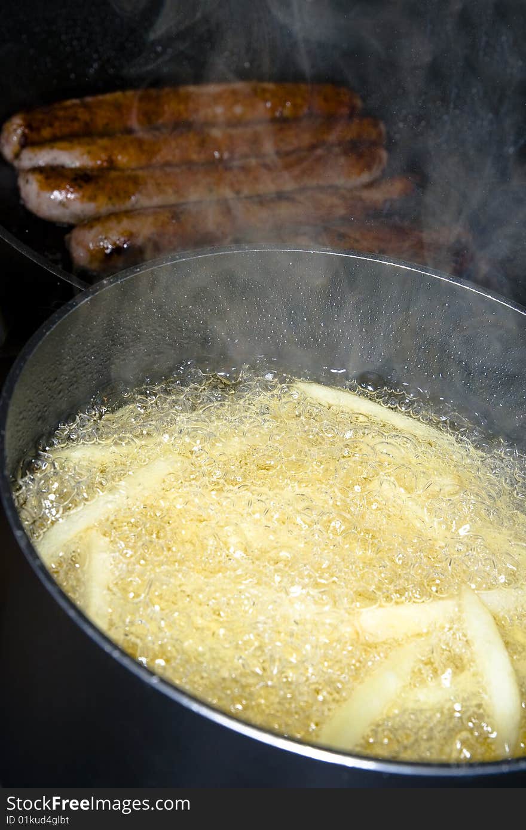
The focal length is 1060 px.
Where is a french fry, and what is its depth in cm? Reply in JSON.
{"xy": [494, 670], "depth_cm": 31.4}
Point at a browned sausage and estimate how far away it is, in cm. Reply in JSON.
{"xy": [198, 144], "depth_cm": 47.9}
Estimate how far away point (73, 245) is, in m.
0.448
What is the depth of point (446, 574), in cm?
34.0
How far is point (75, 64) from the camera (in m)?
0.478
